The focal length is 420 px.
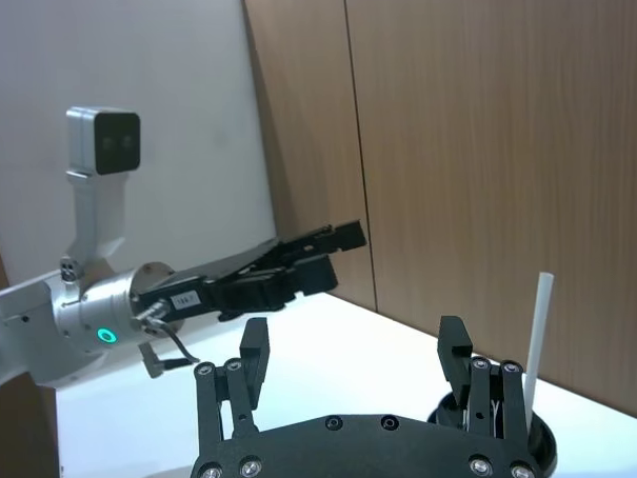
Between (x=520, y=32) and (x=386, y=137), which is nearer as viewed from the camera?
(x=520, y=32)

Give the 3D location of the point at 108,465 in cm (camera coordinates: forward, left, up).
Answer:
(49.4, 24.9, -27.0)

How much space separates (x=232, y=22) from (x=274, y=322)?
641 millimetres

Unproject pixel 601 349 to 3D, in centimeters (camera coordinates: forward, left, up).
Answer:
(43.4, -30.5, -11.8)

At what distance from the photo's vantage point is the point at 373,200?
2.276ft

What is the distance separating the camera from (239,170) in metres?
0.94

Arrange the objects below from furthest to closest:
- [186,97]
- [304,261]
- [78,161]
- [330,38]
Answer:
[186,97], [330,38], [78,161], [304,261]

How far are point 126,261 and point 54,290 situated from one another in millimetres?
547

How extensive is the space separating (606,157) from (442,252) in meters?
0.25

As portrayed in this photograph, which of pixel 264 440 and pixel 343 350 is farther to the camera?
pixel 343 350

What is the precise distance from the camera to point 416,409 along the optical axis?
48.6 centimetres

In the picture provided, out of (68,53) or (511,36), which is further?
(68,53)

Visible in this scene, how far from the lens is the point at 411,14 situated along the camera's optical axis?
1.768 feet

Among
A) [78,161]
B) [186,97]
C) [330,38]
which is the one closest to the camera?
[78,161]

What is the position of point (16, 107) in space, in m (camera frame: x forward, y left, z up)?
(0.702, 0.510, 0.222)

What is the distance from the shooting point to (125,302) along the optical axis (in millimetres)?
281

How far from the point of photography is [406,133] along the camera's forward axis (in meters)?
0.59

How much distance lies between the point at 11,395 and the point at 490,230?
3.042 ft

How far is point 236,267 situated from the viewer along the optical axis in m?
0.24

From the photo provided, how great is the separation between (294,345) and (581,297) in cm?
42.0

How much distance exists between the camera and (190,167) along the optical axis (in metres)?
0.88

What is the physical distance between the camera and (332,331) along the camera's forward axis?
2.324 ft

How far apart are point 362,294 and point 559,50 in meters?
0.51
